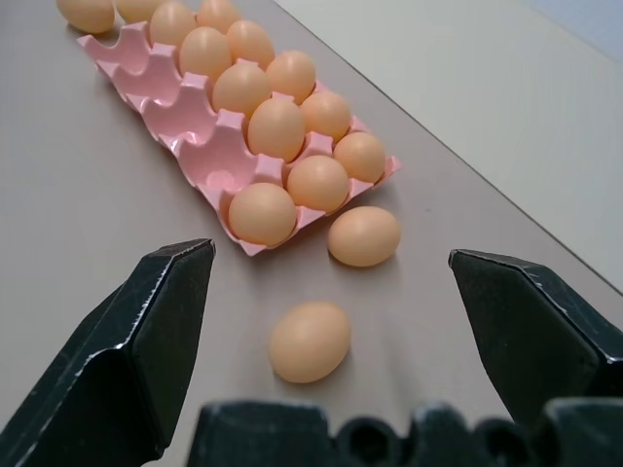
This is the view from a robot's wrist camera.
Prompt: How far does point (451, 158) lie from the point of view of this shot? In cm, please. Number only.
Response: 32.3

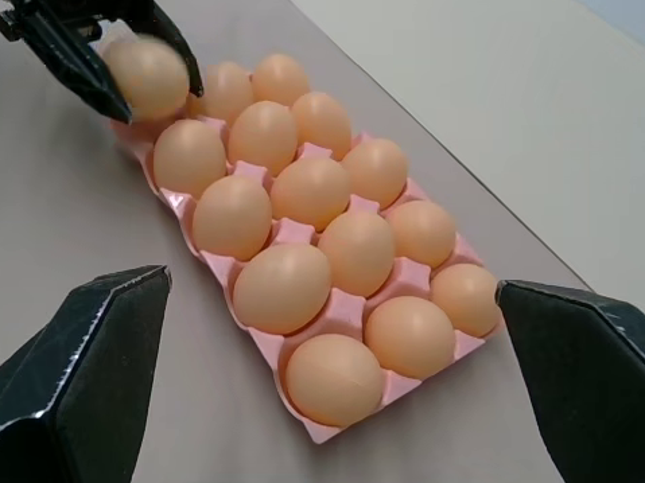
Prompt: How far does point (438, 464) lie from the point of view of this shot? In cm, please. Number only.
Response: 23.4

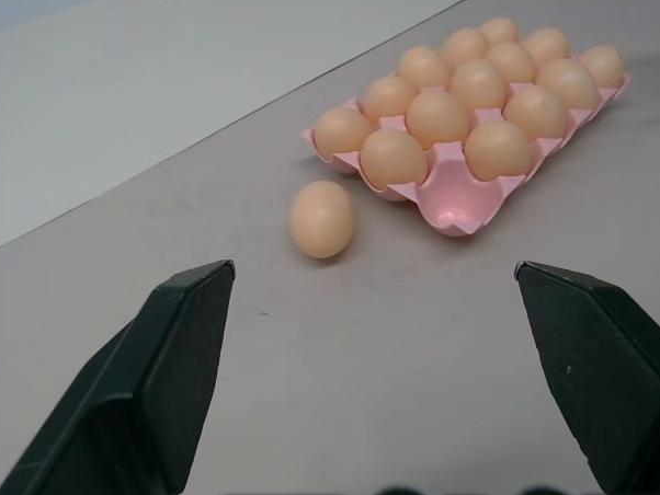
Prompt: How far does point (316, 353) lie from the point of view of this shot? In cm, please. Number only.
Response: 20.0

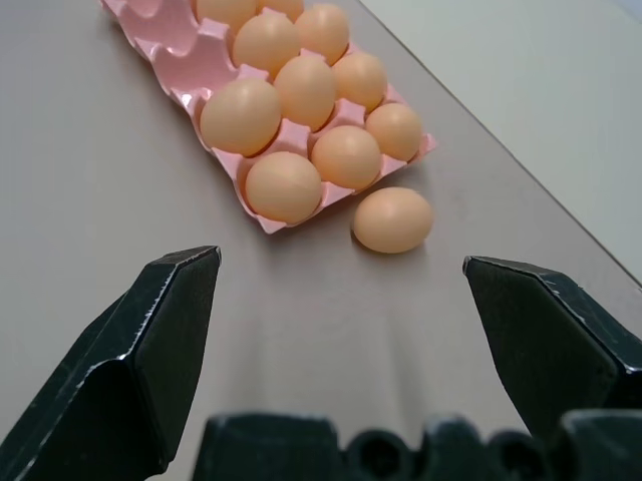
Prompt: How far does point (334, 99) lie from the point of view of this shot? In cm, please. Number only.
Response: 24.1

